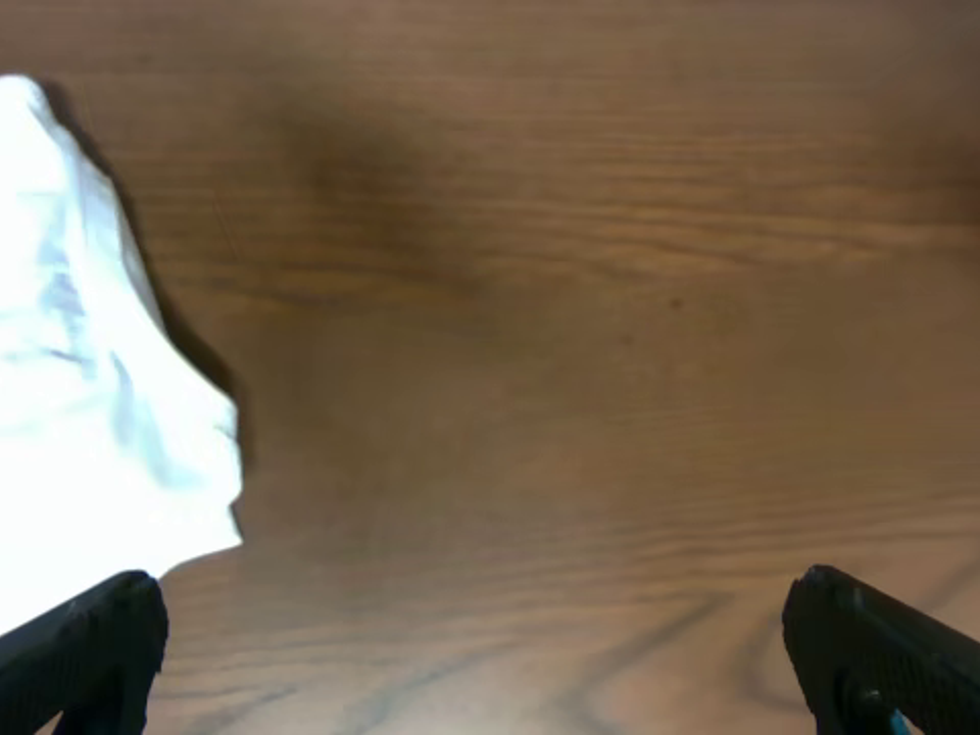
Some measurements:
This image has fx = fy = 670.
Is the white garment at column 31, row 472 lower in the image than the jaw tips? No
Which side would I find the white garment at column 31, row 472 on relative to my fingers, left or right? Left
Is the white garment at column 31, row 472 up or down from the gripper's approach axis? Down
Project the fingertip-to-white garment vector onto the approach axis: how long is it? 13.7cm
